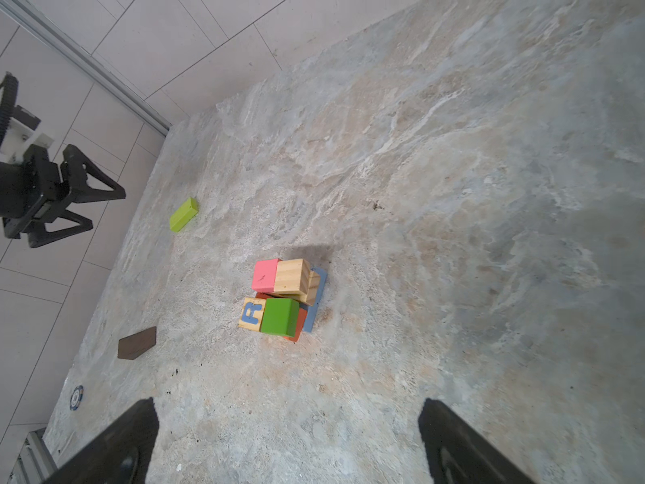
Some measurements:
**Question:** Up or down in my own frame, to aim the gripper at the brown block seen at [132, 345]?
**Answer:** down

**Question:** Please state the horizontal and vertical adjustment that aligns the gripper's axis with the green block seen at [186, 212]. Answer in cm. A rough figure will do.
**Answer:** 17 cm to the left / 6 cm down

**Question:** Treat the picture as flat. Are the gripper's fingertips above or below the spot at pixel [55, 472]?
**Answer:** above

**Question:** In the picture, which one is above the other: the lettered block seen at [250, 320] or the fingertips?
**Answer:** the lettered block seen at [250, 320]

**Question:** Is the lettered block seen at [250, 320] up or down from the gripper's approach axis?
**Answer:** down

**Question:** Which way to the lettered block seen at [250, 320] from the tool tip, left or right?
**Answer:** left

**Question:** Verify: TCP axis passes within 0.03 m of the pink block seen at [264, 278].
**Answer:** no

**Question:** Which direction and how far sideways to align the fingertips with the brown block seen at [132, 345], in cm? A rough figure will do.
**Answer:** 24 cm to the left

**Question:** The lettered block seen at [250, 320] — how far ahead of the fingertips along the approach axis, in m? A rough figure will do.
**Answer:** 0.15 m

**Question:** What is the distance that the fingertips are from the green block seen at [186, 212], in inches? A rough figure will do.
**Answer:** 17 in

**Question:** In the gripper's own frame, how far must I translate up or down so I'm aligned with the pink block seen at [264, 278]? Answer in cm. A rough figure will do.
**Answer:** 5 cm down

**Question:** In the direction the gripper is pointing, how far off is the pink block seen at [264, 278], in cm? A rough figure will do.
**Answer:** 18 cm

